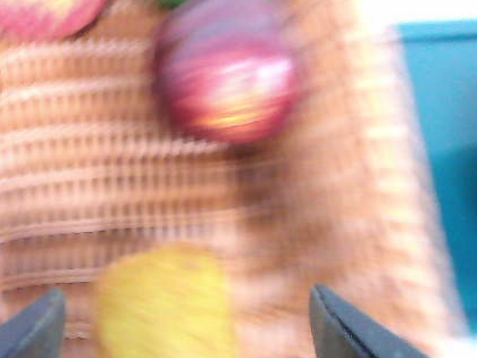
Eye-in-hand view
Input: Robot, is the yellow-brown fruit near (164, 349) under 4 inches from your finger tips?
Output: yes
